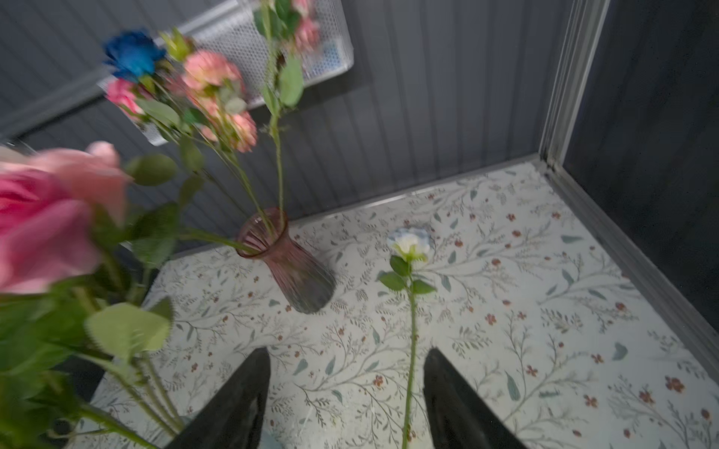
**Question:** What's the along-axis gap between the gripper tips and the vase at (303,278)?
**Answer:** Around 31.1 cm to go.

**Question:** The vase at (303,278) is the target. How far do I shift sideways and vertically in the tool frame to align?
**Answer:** The gripper should go 7.6 cm to the left and 21.5 cm down.

